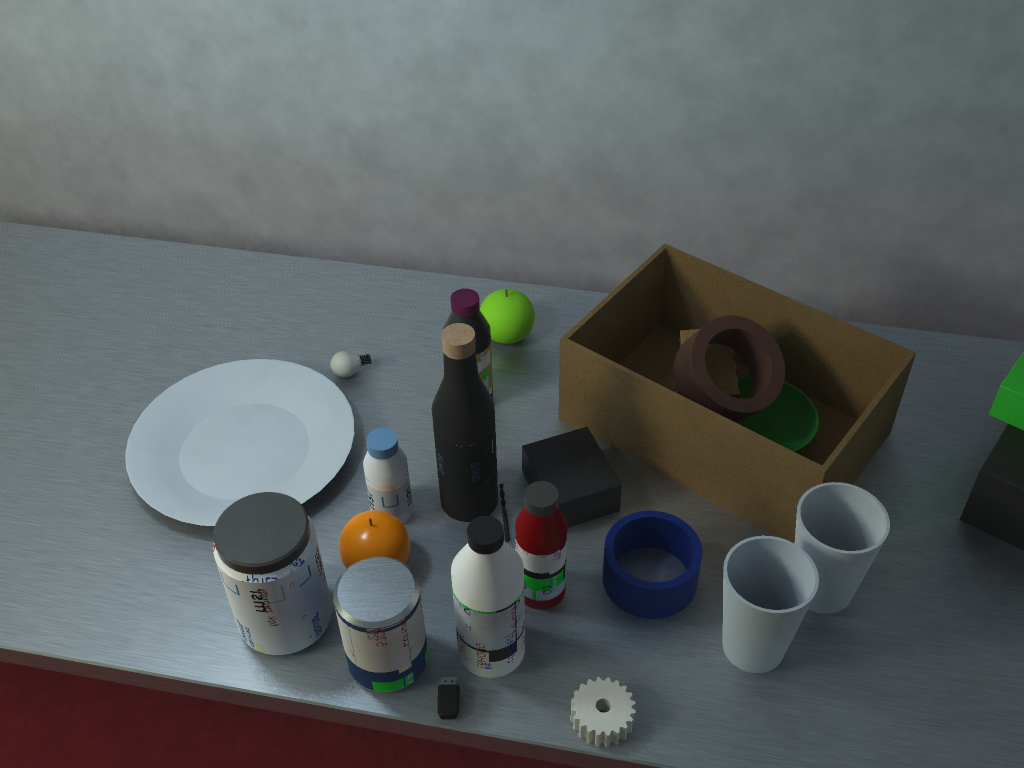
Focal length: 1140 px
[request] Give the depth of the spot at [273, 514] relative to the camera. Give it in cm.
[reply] 99.4 cm
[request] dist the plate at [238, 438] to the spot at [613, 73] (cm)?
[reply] 64.3 cm
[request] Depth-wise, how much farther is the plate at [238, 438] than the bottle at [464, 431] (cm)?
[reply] 17.7 cm
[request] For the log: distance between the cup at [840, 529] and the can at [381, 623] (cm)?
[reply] 44.2 cm
